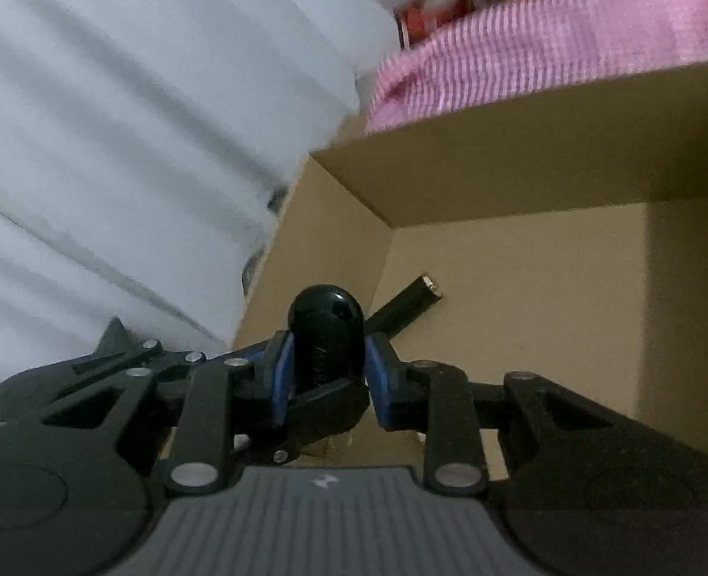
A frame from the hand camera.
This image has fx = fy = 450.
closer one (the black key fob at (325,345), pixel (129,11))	the black key fob at (325,345)
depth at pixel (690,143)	22.2 cm
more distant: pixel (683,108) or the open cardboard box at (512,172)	the open cardboard box at (512,172)
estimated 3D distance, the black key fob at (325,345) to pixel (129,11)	128.0 cm
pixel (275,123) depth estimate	135.9 cm
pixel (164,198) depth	115.5 cm
